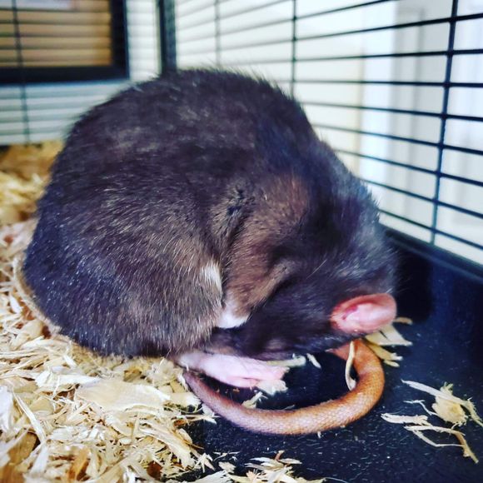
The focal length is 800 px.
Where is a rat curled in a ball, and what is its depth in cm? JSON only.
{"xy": [208, 230], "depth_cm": 26.6}
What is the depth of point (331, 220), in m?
0.27
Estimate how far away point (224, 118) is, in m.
0.27
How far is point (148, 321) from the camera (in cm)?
25.9
